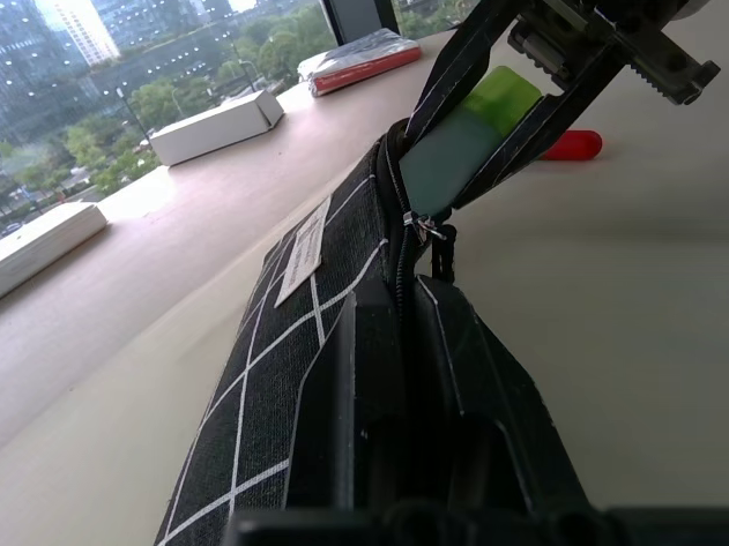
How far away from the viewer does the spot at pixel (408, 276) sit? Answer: 10.9 cm.
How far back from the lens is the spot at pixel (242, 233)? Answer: 31.8 cm.
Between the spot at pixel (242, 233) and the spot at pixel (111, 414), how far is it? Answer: 14.8 cm.
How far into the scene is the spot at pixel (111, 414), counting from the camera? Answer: 20.5 cm.
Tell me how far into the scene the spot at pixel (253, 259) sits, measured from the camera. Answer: 27.9 cm.
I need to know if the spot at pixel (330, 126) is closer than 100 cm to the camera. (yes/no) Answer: Yes.
